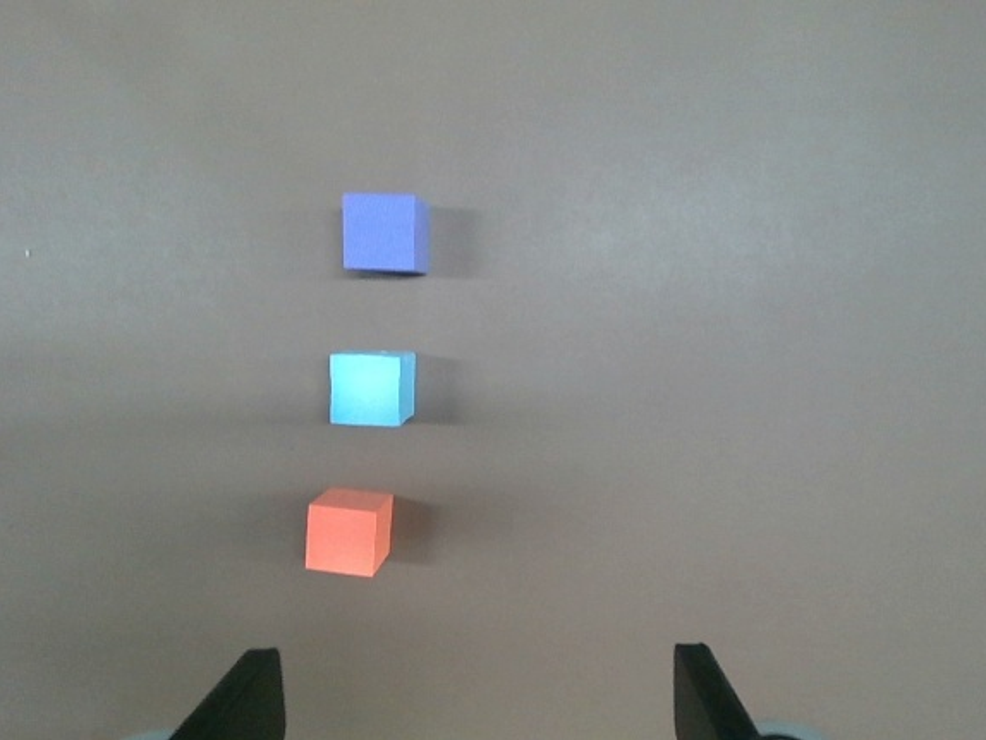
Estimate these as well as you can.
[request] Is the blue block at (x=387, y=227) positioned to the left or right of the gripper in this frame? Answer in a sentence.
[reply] With respect to the fingers, the blue block at (x=387, y=227) is located on the left.
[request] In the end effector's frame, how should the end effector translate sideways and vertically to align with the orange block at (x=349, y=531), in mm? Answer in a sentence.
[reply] The in-plane displacement from the gripper axis to the orange block at (x=349, y=531) amounts to 138 mm left and 92 mm down.
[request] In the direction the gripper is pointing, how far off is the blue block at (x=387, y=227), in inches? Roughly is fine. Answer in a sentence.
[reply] The blue block at (x=387, y=227) lies ahead of the gripper tips, along the gripper axis, by 16 in.
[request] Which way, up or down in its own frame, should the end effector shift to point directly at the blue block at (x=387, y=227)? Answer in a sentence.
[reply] To aim directly at the blue block at (x=387, y=227), the end effector must shift, in its own frame, up.
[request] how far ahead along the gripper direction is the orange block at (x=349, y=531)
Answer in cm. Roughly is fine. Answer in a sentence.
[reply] Ignoring sideways offset, the orange block at (x=349, y=531) is ahead of the fingertips along the gripper's axis by 42 cm.
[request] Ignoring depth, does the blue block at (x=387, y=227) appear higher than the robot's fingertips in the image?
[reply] Yes.
